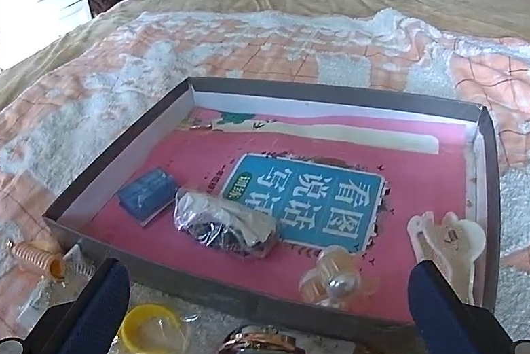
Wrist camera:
Operator: After turning this image 90 degrees to the left, is the blue card at (147, 193) in the top or bottom half?
Robot: Bottom
Operator: Which half of the frame is the better place to drop a tool that must not touch the blue card at (147, 193), right or left?
Robot: Right
